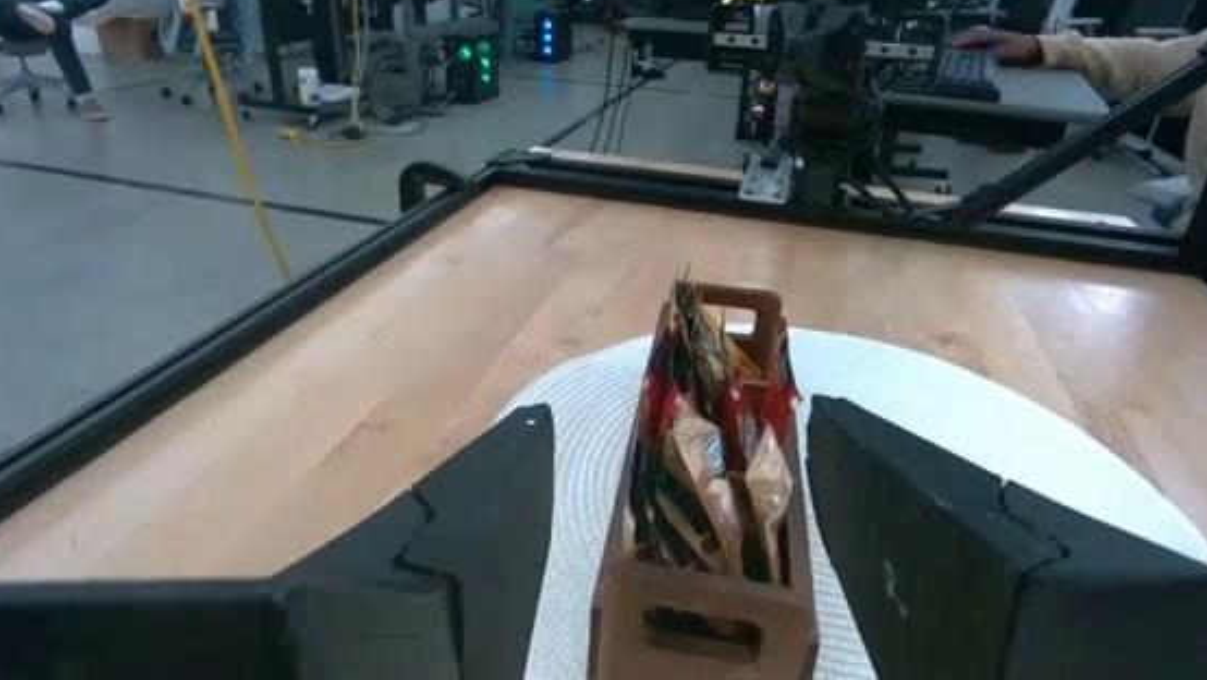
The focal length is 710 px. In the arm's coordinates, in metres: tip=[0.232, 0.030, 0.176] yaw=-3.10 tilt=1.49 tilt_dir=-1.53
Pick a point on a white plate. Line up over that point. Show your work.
White plate: pixel (953, 419)
Spot straight below the gripper: below the image
Gap right in the image ≈ 0.208 m
Gap up in the image ≈ 0.269 m
Image right, in the arm's axes = (cos(yaw), sin(yaw)) = (cos(-3.10), sin(-3.10)) = (-0.999, -0.042)
Image up, in the arm's axes = (-sin(yaw), cos(yaw)) = (0.042, -0.999)
Move = gap right × image right + gap up × image up = 0.208 × (-0.999, -0.042) + 0.269 × (0.042, -0.999) = (-0.196, -0.277) m
Goal = tip + move = (0.232, 0.030) + (-0.196, -0.277) = (0.036, -0.247) m
Length of the move = √((-0.196)² + (-0.277)²) = 0.339 m
Lined up before moving (within 0.02 m)? 0.339 ≥ 0.02, so no
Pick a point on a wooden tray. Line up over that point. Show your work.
Wooden tray: pixel (696, 604)
Spot straight below the gripper: below the image
Gap right in the image ≈ 0.026 m
Gap up in the image ≈ 0.081 m
Image right, in the arm's axes = (cos(yaw), sin(yaw)) = (cos(-3.10), sin(-3.10)) = (-0.999, -0.042)
Image up, in the arm's axes = (-sin(yaw), cos(yaw)) = (0.042, -0.999)
Move = gap right × image right + gap up × image up = 0.026 × (-0.999, -0.042) + 0.081 × (0.042, -0.999) = (-0.023, -0.082) m
Goal = tip + move = (0.232, 0.030) + (-0.023, -0.082) = (0.209, -0.052) m
Length of the move = √((-0.023)² + (-0.082)²) = 0.085 m
Lined up before moving (within 0.02 m)? 0.085 ≥ 0.02, so no
